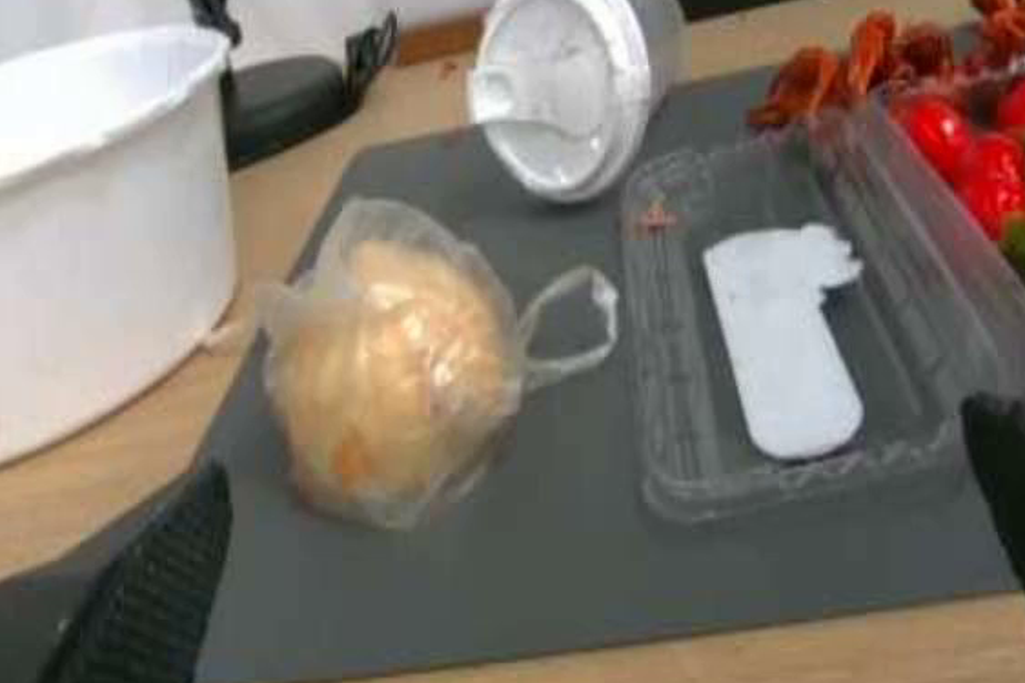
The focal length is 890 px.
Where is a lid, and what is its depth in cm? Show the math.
Pixel: (561, 68)
Opposite edges: (480, 53), (649, 103)
Apparent size = √((649 - 480)² + (103 - 53)²) = 176 px
Physical size ≈ 8.6 cm
Distance = focal length · physical size / apparent size = 890 · 8.6 / 176 = 43.5 cm
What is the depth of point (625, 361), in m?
0.333
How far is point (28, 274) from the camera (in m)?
0.343
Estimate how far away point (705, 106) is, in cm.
53.4
